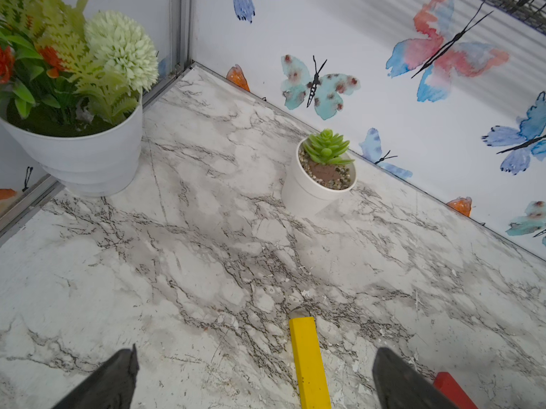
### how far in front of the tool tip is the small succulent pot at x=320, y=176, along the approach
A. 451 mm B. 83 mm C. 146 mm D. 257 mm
D

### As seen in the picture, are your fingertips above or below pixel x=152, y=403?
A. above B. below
A

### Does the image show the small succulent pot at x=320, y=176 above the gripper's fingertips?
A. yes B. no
A

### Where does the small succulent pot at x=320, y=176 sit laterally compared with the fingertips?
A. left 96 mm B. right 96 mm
B

